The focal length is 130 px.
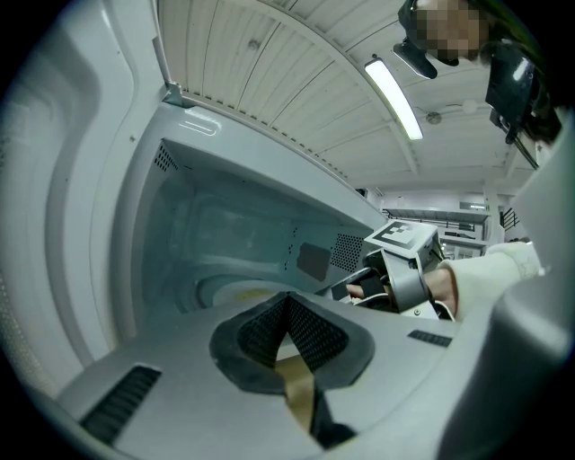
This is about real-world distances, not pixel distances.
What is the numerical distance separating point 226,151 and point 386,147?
342.8 centimetres

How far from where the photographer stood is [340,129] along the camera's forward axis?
7.452 feet

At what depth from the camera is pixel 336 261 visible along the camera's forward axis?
258 mm

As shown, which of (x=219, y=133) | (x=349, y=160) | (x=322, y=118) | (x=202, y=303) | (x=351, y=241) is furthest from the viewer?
(x=349, y=160)

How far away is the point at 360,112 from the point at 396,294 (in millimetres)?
2805

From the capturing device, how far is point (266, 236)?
0.40m

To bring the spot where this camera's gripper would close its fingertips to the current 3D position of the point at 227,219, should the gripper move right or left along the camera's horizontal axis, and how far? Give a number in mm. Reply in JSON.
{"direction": "left", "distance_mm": 169}

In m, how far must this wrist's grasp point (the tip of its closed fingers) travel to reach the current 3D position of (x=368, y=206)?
0.16

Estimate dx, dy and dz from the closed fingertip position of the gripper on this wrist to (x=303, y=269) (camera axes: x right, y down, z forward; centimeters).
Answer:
(3.0, 4.9, 22.6)

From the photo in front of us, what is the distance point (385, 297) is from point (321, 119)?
9.926 feet

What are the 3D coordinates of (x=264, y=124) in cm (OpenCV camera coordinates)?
(-54.2, -239.2, 261.9)

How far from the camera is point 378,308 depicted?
0.10 meters

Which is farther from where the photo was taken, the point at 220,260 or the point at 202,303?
the point at 220,260

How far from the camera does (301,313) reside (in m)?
0.09

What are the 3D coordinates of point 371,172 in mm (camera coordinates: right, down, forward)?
(2349, -1617, 3320)

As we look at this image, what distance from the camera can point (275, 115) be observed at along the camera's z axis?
2285mm

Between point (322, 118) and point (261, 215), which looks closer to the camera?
point (261, 215)

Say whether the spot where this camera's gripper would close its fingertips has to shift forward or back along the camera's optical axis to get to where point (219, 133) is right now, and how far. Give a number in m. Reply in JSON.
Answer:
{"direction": "back", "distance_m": 0.031}

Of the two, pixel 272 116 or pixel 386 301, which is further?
pixel 272 116

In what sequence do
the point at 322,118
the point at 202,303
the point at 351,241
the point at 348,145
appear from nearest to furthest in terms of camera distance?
the point at 202,303
the point at 351,241
the point at 322,118
the point at 348,145

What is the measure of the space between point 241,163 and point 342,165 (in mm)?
4182

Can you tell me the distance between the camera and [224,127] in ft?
0.26

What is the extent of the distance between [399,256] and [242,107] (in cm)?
339.5

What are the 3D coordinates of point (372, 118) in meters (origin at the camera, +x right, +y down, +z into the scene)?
(1.432, -1.896, 1.702)

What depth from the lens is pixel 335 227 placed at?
0.920 feet

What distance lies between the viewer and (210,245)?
0.33 m

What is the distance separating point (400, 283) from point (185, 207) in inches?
14.19
